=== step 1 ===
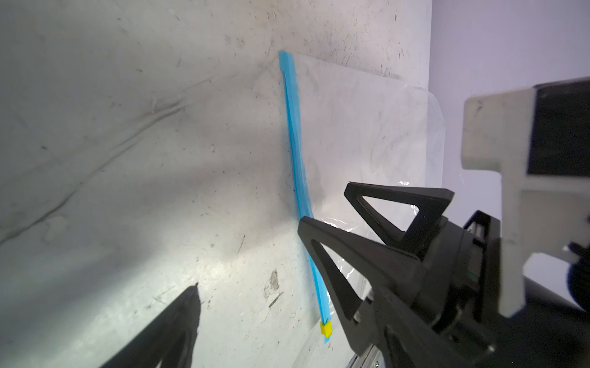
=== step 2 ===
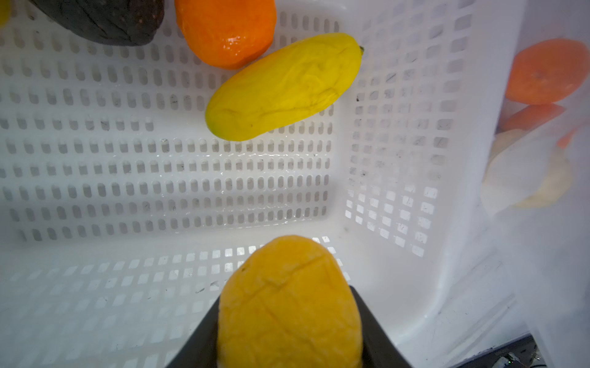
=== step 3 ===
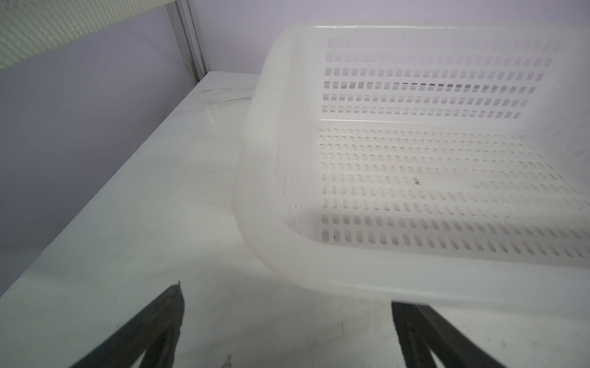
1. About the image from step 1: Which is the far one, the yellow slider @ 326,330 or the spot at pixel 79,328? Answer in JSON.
{"value": "yellow slider @ 326,330"}
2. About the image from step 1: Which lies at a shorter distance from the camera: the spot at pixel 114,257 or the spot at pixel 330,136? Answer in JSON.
{"value": "spot at pixel 114,257"}
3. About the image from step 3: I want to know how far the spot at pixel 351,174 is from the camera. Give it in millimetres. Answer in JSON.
{"value_mm": 225}
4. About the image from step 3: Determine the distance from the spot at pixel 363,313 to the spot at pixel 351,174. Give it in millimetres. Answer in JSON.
{"value_mm": 124}
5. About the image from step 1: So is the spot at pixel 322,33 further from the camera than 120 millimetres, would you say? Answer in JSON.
{"value": true}
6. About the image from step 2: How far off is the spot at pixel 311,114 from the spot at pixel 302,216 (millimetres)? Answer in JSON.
{"value_mm": 104}
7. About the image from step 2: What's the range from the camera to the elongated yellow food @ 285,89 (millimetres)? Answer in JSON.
{"value_mm": 134}
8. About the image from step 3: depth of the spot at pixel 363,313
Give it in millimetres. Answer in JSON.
{"value_mm": 145}
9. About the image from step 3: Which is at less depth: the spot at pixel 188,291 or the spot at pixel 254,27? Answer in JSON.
{"value": "spot at pixel 188,291"}
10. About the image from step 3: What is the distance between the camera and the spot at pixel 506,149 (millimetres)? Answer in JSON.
{"value_mm": 245}
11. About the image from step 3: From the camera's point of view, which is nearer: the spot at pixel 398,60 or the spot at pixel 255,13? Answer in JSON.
{"value": "spot at pixel 398,60"}
